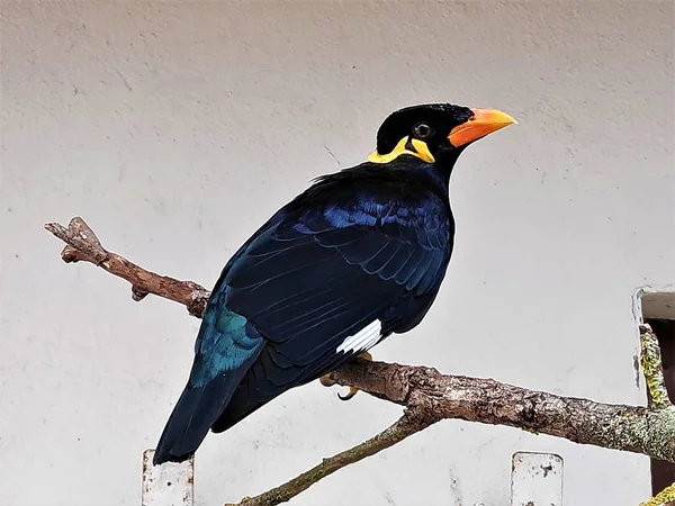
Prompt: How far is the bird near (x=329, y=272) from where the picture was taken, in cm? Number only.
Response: 82.4

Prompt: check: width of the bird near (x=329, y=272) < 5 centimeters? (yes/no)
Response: no

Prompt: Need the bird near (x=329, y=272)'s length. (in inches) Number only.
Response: 10.4

